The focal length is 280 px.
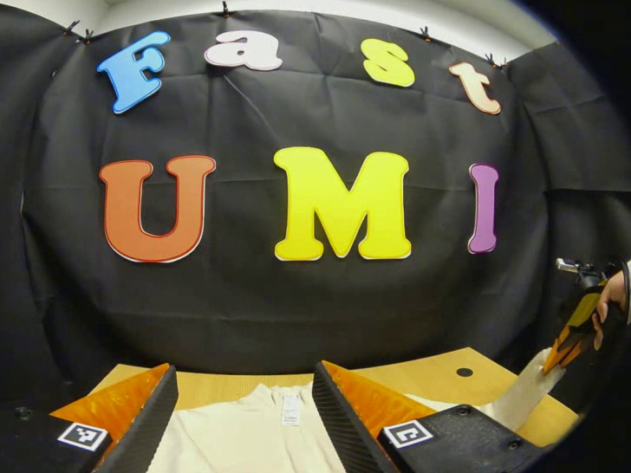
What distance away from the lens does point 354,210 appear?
0.648m

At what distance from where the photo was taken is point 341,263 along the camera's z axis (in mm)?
650

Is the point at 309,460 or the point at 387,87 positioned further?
the point at 387,87

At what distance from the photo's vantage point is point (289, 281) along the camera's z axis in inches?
24.74

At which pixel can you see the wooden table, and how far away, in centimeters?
(441, 373), 60.8 centimeters

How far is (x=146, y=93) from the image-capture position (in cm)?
55.4

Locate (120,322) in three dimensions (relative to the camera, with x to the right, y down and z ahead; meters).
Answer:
(-0.477, 0.246, 0.535)

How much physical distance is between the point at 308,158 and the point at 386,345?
1.919ft

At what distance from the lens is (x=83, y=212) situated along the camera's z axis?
51.3 cm

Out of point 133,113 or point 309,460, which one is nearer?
point 309,460

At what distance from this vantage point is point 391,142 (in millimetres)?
681

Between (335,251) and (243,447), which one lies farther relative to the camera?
(335,251)

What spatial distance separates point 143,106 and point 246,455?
3.010 feet

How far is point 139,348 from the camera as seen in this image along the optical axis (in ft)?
1.815

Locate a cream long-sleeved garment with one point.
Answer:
[250, 464]

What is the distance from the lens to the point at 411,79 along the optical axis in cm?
69.6

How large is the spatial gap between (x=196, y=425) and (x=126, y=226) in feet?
1.753

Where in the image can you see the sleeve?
(523, 395)

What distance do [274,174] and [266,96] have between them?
0.797 feet

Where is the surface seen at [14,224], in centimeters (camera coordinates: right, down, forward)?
(-78.4, -6.0, 40.4)
